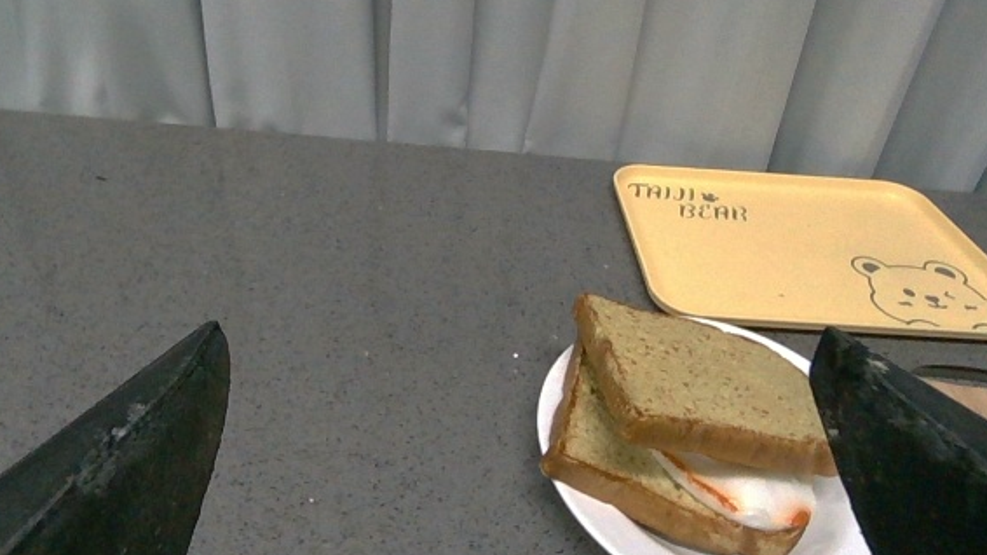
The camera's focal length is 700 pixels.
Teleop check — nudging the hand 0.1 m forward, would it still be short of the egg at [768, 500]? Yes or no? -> yes
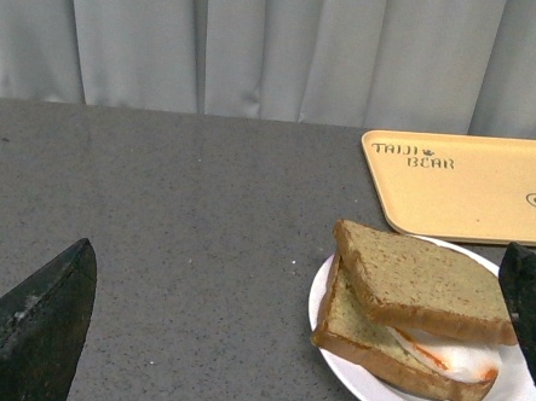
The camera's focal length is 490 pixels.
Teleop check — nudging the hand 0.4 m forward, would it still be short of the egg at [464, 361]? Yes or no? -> no
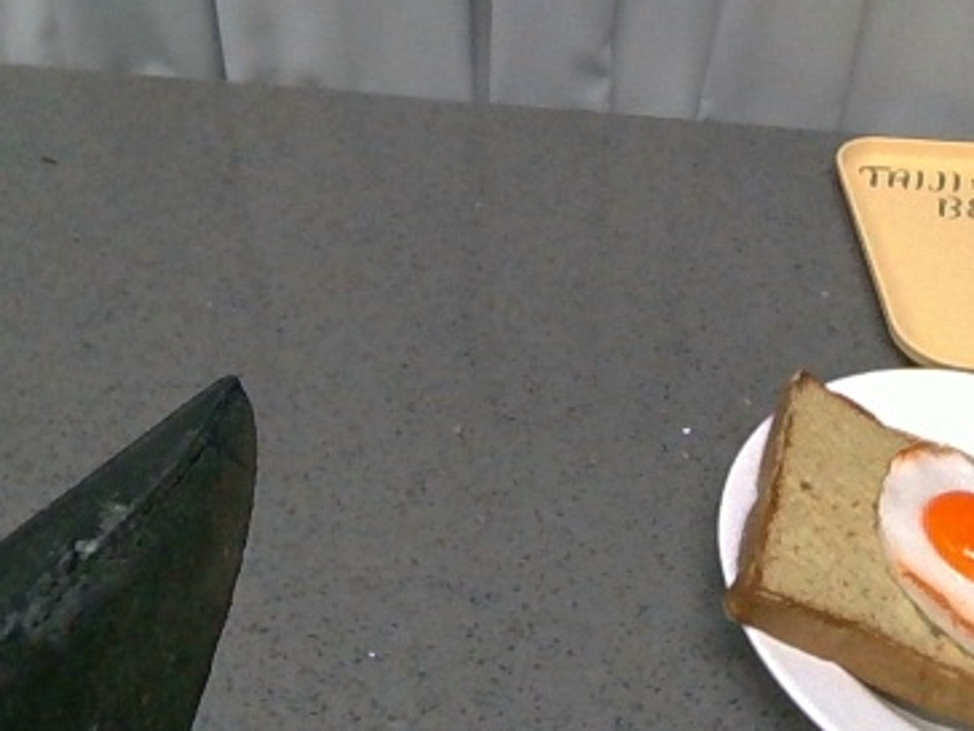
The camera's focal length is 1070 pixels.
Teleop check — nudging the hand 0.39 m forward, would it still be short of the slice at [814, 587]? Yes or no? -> no
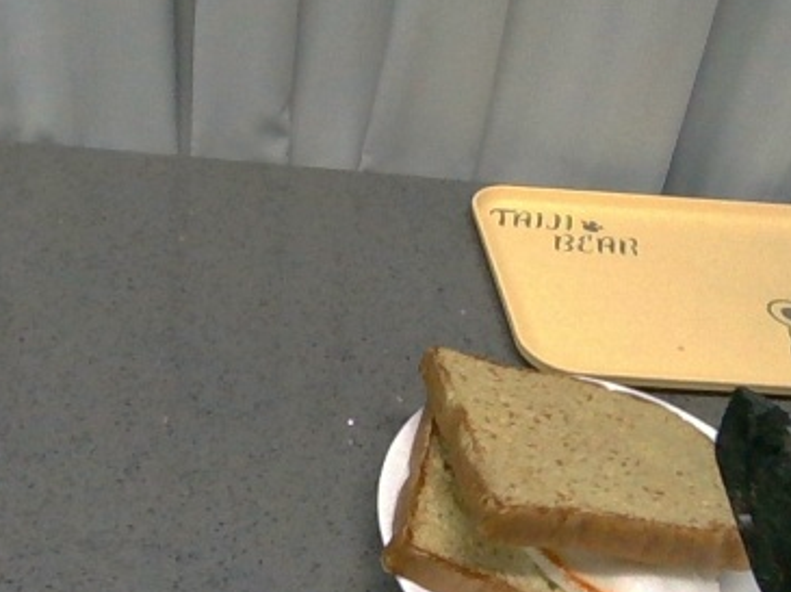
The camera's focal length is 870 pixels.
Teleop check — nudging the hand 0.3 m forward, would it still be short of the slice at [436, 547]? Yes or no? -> no
